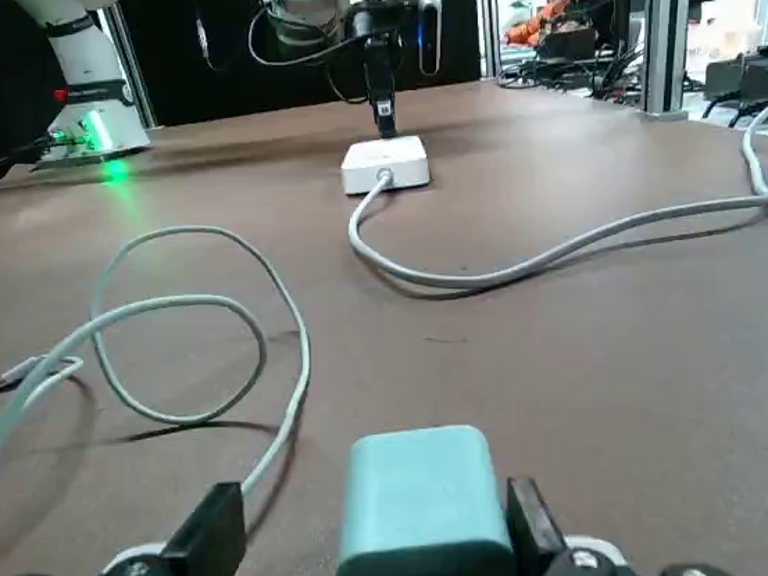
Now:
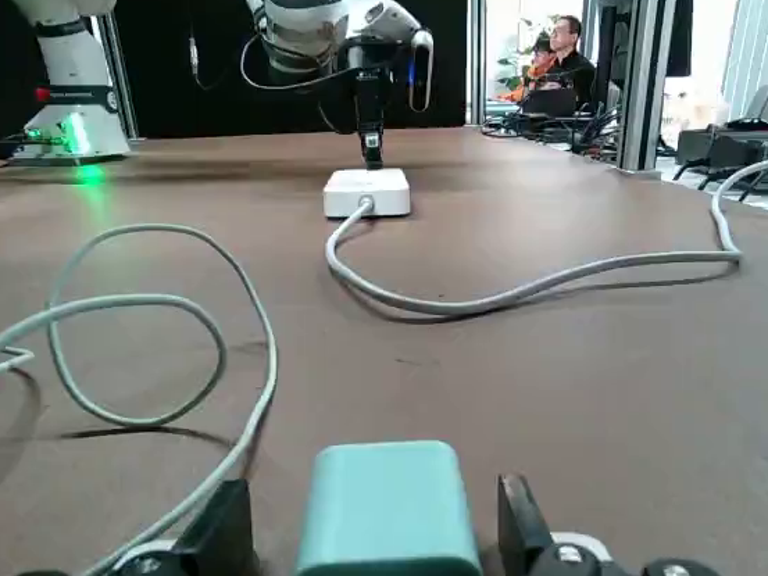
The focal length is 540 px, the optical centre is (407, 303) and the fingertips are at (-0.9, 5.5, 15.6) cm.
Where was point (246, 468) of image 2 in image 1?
[288, 459]
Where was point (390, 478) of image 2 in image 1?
[422, 466]
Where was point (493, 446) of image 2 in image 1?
[523, 422]
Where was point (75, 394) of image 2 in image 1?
[124, 397]
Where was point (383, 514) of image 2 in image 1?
[416, 502]
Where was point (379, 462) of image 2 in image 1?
[410, 451]
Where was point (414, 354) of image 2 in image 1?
[442, 332]
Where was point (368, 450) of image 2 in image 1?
[399, 439]
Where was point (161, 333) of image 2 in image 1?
[201, 328]
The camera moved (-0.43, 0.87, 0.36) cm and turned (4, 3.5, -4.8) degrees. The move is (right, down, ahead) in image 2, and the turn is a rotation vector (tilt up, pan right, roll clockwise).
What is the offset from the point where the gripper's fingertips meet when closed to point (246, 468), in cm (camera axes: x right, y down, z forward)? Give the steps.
In image 1: (288, 459)
Lens distortion: small
With the camera's turn undone = (288, 459) rotated by (-4, -3.5, 4.8) degrees = (235, 491)
Shift in y = 491 − 468 = 23 px
Pixels from centre = 491 − 303 = 188 px
Depth = (focal length × move down − pixels from centre × move ahead) ÷ shift = (540 × 0.87 − 188 × 0.36) ÷ 23 = (469.8 − 67.68) ÷ 23 = 402.12 ÷ 23 = 17.5 cm
Right of the camera = (x − centre x) × depth ÷ focal length = (246 − 407) × 17.5 ÷ 540 = -5.2 cm
Down from the camera = (y − centre y) × depth ÷ focal length = (468 − 303) × 17.5 ÷ 540 = 5.3 cm
Offset = (right, down, depth) − fingertips = (-5.2, 5.3, 17.5) − (-0.9, 5.5, 15.6) = (-4.3, -0.2, 1.9) cm
Between the fingers? no
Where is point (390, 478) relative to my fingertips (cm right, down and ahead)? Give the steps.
In image 1: (422, 466)
Lens distortion: small
With the camera's turn undone = (422, 466) rotated by (-4, -3.5, 4.8) degrees = (373, 508)
Shift in y = 508 − 478 = 30 px
Pixels from centre = 508 − 303 = 205 px
Depth = (focal length × move down − pixels from centre × move ahead) ÷ shift = (540 × 0.87 − 205 × 0.36) ÷ 30 = (469.8 − 73.8) ÷ 30 = 396 ÷ 30 = 13.2 cm
Right of the camera = (x − centre x) × depth ÷ focal length = (390 − 407) × 13.2 ÷ 540 = -0.4 cm
Down from the camera = (y − centre y) × depth ÷ focal length = (478 − 303) × 13.2 ÷ 540 = 4.3 cm
Offset = (right, down, depth) − fingertips = (-0.4, 4.3, 13.2) − (-0.9, 5.5, 15.6) = (0.5, -1.2, -2.4) cm
Between the fingers? maybe
